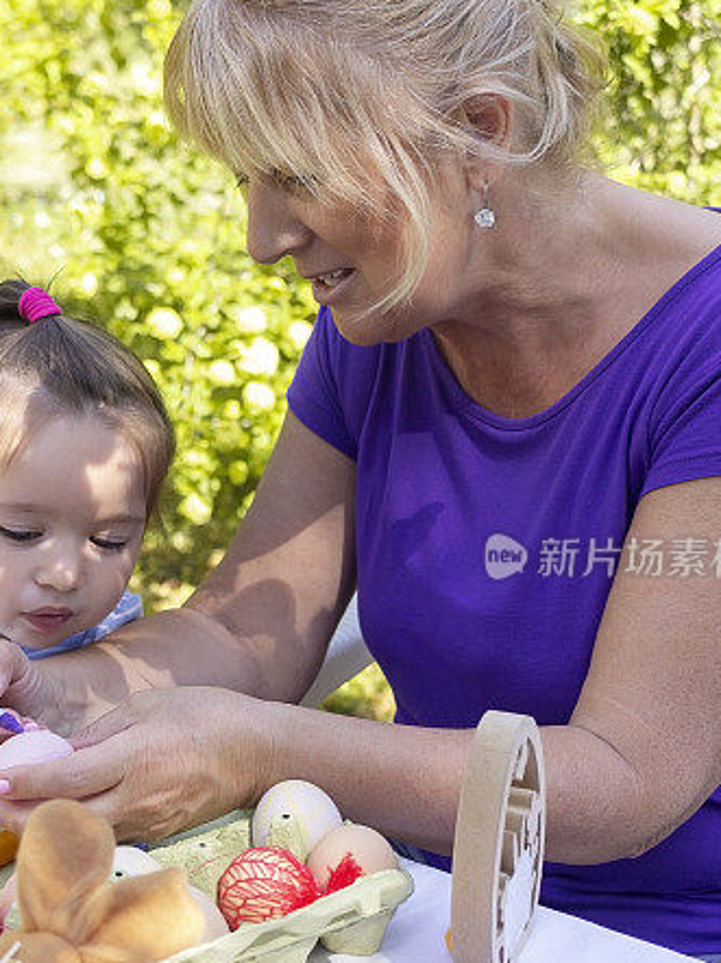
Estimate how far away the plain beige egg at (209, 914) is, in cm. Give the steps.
Edge pixels: (194, 887), (210, 941)
True size: about 4.1 cm
Size in the image = sqrt((210 - 194)^2 + (941 - 887)^2) = 56 px
Focal length: about 1470 px
Depth = focal length * true size / size in the image = 1470 * 4.1 / 56 = 107.6 cm
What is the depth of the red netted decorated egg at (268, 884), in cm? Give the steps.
Edge pixels: (216, 905), (306, 867)
True size: about 7.3 cm
Size in the image = sqrt((306 - 216)^2 + (905 - 867)^2) = 98 px
Depth = focal length * true size / size in the image = 1470 * 7.3 / 98 = 109.5 cm
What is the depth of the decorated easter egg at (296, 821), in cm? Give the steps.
Edge pixels: (251, 821), (342, 821)
True size: about 7.4 cm
Size in the image = 342 - 251 = 91 px
Depth = focal length * true size / size in the image = 1470 * 7.4 / 91 = 119.5 cm
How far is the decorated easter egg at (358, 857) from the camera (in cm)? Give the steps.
Edge pixels: (307, 867), (386, 840)
True size: about 6.6 cm
Size in the image = sqrt((386 - 307)^2 + (867 - 840)^2) = 83 px
Depth = focal length * true size / size in the image = 1470 * 6.6 / 83 = 116.9 cm
